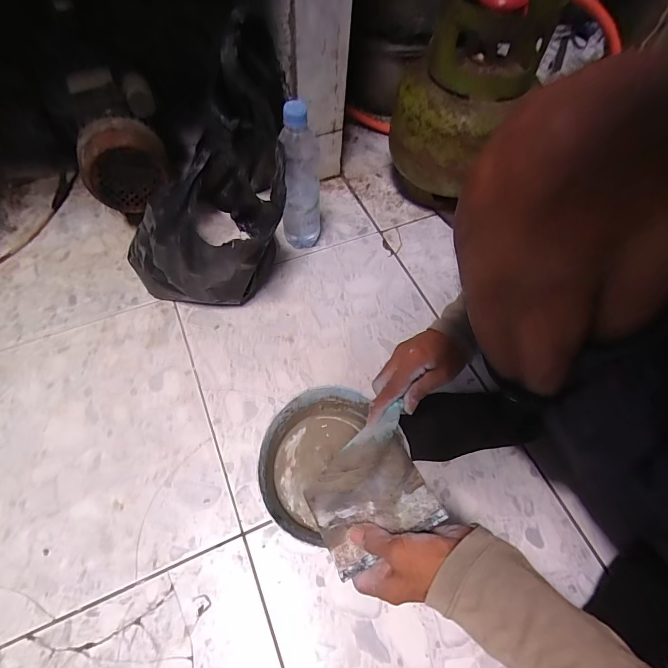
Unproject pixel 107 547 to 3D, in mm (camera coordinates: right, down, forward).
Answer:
(-279, 264, 446)

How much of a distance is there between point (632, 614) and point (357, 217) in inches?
27.97

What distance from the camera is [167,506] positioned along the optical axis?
0.475 metres

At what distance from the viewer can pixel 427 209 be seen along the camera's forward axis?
75.8cm

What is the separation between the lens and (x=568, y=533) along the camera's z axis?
479mm

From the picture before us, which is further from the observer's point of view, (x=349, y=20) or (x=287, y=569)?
(x=349, y=20)

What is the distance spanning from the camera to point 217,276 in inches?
21.46

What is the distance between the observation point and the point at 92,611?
1.366ft

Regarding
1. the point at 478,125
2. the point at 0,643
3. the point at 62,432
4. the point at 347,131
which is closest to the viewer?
the point at 0,643

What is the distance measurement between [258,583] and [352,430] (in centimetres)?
22.0

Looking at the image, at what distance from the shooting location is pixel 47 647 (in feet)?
1.311

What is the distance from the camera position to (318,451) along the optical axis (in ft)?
1.672

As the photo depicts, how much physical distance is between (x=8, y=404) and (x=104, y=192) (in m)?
0.360

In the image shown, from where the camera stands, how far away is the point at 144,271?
594 mm

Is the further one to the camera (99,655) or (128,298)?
(128,298)

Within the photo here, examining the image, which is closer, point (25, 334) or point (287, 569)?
point (287, 569)

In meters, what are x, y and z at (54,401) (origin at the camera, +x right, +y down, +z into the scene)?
(-0.418, 0.101, 0.550)

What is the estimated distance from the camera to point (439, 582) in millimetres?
270

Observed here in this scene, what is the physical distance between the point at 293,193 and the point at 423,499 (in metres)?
0.506

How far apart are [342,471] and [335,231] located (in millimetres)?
493

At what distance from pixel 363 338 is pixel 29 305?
557mm

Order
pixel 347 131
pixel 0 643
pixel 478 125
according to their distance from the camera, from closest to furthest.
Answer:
pixel 0 643, pixel 478 125, pixel 347 131

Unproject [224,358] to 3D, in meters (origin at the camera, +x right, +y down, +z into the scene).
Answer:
(-0.175, 0.040, 0.590)
